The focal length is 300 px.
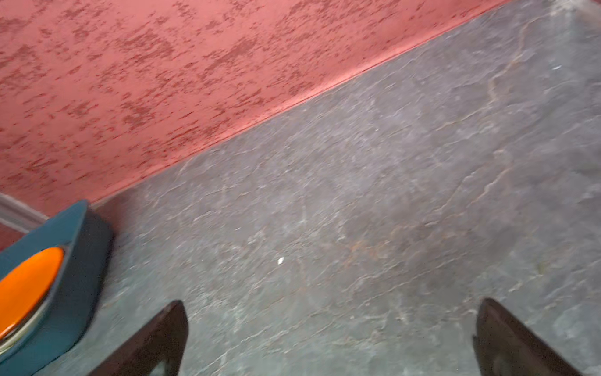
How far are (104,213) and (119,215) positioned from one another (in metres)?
0.061

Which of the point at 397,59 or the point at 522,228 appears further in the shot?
the point at 397,59

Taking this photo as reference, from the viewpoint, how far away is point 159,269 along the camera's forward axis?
18.63 inches

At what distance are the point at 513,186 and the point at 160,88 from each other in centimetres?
56.3

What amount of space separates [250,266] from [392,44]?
412 millimetres

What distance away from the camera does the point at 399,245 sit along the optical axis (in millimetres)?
302

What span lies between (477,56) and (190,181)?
1.694ft

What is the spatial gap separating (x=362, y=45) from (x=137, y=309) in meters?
0.513

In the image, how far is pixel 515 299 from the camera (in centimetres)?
23.1

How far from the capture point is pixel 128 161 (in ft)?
2.231

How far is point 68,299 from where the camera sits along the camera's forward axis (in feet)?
1.487

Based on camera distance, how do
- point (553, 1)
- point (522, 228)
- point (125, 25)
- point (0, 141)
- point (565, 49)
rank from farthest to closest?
point (0, 141), point (125, 25), point (553, 1), point (565, 49), point (522, 228)

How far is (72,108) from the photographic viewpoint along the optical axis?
576mm

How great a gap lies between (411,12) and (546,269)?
15.89 inches

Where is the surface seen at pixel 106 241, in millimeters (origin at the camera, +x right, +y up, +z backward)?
(-332, -82, -559)

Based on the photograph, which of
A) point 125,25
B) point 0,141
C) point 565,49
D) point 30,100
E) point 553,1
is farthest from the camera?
point 0,141

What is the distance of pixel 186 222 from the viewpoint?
1.661ft

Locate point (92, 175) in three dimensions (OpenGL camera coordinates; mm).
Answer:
(-462, 31, -710)

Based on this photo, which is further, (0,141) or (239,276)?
(0,141)

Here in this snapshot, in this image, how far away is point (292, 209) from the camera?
405mm

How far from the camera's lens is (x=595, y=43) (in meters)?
0.301

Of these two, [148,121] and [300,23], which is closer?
[300,23]

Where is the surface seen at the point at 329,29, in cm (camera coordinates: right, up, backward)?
(5.0, 25.1, -47.0)
